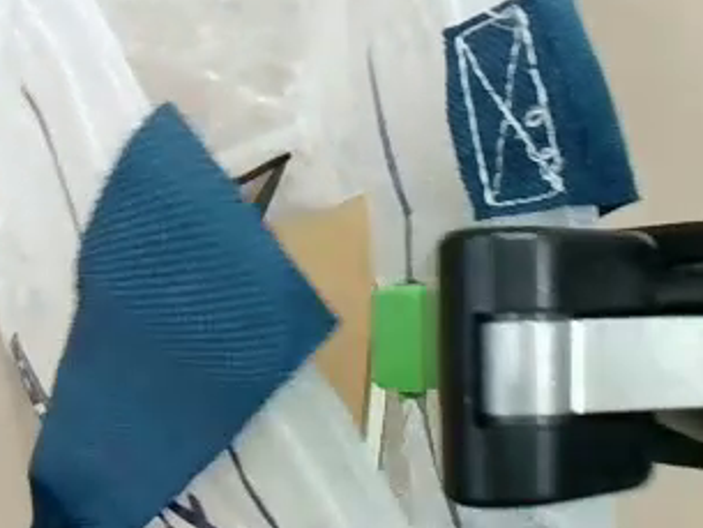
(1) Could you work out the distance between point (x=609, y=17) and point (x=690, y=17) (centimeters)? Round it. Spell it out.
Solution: Seven centimetres.
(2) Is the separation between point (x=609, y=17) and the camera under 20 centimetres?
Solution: No.
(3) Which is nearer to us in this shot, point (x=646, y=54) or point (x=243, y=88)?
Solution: Point (x=243, y=88).
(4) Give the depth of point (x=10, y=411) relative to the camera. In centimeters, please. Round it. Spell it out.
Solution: Thirty-six centimetres.
